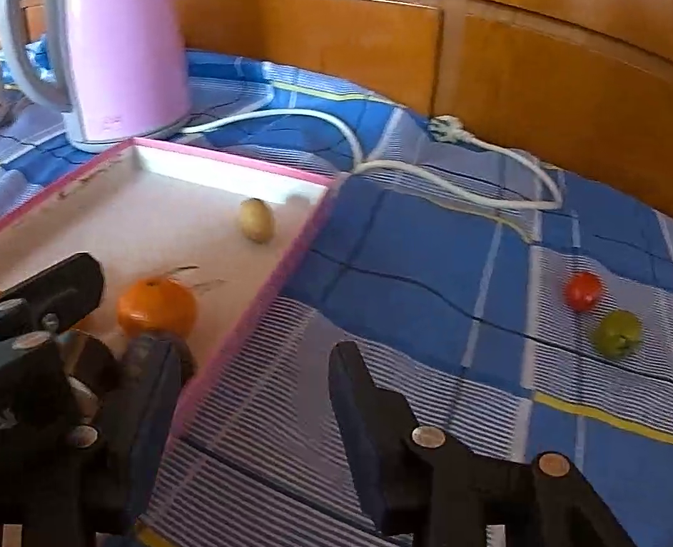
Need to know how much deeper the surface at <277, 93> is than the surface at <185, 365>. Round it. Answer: about 32 cm
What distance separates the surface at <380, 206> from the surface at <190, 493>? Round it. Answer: about 25 cm
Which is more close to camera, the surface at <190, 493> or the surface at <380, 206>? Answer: the surface at <190, 493>
